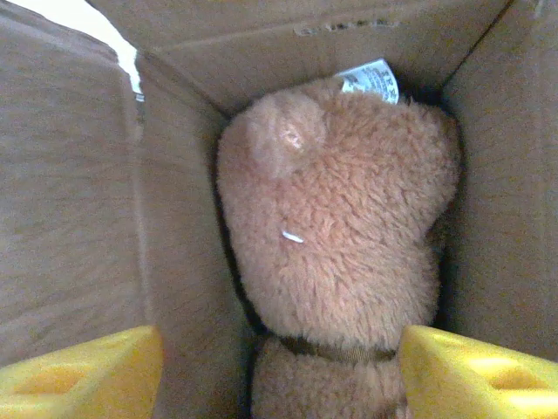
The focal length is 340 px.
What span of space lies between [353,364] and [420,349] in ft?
0.260

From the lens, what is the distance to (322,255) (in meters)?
0.156

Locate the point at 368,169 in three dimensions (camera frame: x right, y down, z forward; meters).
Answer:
(0.039, -0.019, 0.150)

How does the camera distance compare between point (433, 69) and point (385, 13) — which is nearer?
point (385, 13)

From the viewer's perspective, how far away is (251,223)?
0.545 feet

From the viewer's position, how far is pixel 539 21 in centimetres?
10.5

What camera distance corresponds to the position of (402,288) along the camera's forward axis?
16.0 cm

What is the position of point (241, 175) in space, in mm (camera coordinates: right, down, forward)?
(-19, -18, 169)

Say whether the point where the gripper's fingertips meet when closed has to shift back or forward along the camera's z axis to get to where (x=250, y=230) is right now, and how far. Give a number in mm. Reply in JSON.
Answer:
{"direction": "forward", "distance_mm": 74}

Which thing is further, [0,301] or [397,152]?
[397,152]

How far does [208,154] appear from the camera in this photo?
0.590 ft

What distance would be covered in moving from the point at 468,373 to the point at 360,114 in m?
0.112

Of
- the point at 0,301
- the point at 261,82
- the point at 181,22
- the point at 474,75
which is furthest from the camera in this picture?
the point at 261,82

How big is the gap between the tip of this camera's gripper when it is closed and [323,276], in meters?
0.066

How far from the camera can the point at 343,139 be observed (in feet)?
0.499

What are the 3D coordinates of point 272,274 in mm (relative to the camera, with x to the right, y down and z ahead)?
(-3, 29, 162)

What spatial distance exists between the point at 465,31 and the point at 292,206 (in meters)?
0.097

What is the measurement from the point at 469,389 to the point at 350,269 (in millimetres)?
93

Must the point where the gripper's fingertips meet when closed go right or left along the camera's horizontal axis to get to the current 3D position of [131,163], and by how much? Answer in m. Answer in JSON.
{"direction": "left", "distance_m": 0.056}

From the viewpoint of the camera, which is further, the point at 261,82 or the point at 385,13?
the point at 261,82

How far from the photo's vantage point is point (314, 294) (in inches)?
6.14

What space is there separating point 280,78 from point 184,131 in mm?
51

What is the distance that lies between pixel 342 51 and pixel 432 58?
0.042m

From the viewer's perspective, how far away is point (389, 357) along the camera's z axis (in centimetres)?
15.5

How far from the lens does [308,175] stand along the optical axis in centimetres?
15.6

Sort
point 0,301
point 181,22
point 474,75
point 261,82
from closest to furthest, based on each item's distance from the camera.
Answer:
1. point 0,301
2. point 181,22
3. point 474,75
4. point 261,82

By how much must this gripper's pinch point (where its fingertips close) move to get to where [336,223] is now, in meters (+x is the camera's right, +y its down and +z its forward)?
(0.025, -0.031, 0.059)
